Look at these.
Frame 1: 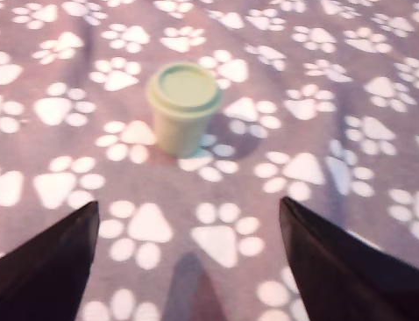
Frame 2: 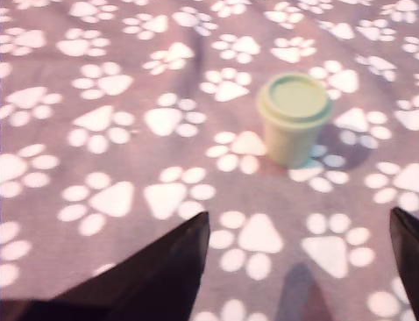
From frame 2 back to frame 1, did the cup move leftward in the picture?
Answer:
yes
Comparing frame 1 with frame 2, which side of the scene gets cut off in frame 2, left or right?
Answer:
right
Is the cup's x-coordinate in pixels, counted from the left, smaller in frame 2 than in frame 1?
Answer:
no
